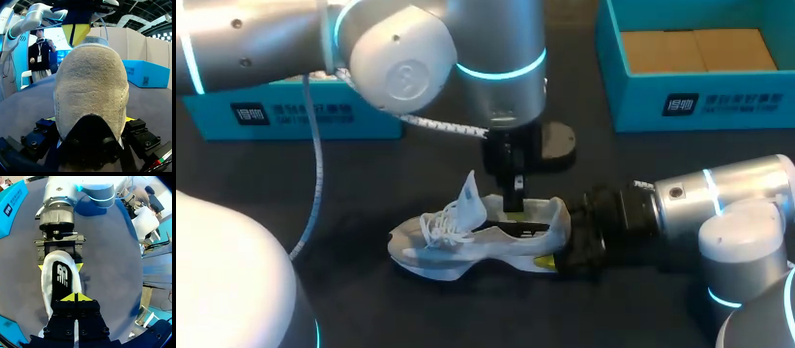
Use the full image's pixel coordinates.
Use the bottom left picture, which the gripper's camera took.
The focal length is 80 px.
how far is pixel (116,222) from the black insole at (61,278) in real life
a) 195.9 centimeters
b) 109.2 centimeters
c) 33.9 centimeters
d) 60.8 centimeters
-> c
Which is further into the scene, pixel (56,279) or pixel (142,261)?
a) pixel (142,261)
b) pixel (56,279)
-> a
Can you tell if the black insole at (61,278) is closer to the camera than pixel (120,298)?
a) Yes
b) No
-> a
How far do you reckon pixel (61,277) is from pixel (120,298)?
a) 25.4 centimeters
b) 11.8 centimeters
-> a
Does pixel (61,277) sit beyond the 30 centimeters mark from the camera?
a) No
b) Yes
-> a
